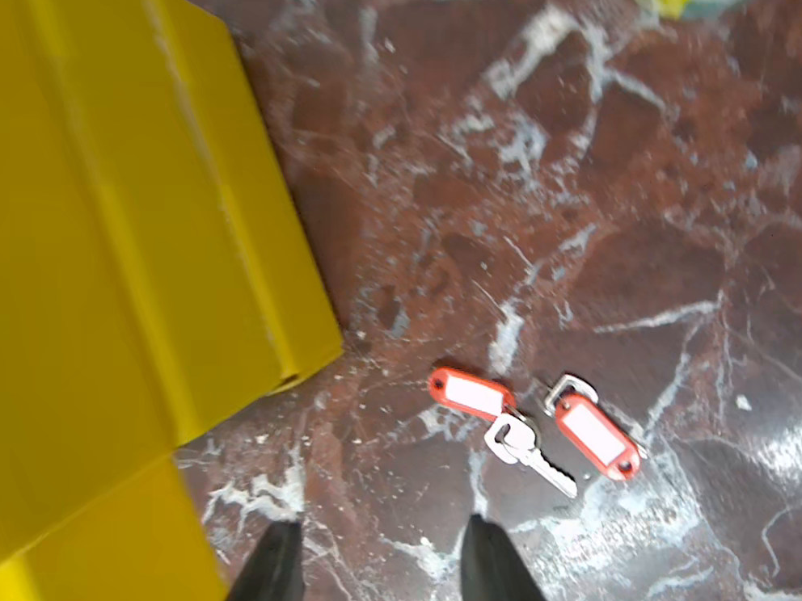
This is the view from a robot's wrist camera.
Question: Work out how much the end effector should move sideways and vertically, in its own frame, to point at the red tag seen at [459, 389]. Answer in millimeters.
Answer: Move 43 mm to the right and 123 mm down.

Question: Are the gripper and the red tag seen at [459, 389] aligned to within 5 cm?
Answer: No

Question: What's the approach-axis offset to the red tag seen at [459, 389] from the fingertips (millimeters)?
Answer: Estimated 177 mm.

